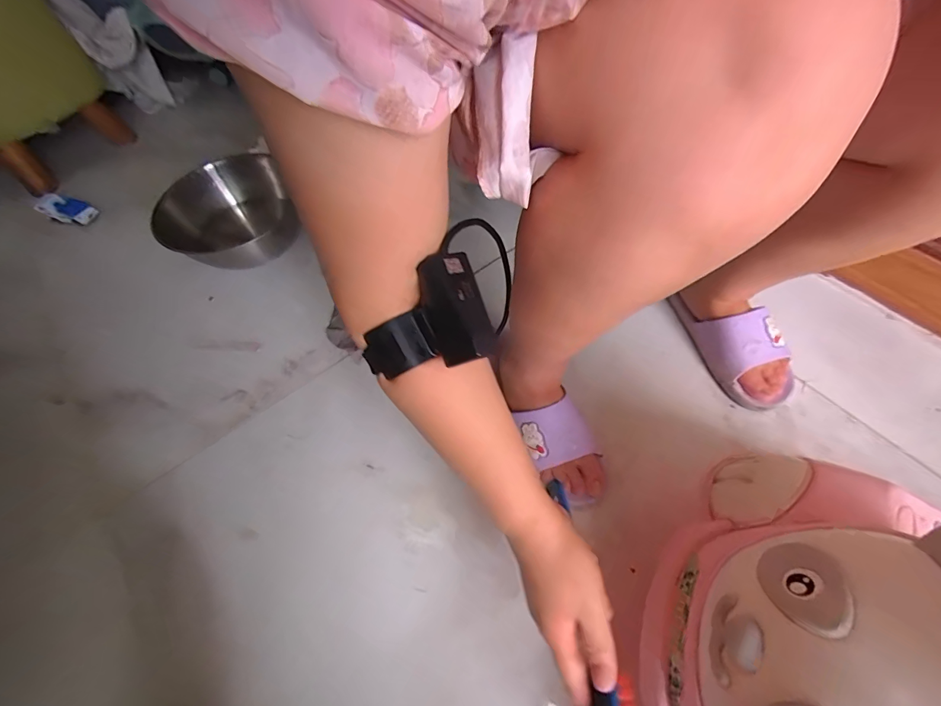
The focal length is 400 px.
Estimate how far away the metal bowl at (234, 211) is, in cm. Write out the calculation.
Opposite edges: (150, 216), (298, 216)
True size: about 24.5 cm
Size in pixels = 298 - 150 = 148 px
Depth = focal length * true size / size in pixels = 400 * 24.5 / 148 = 66.2 cm
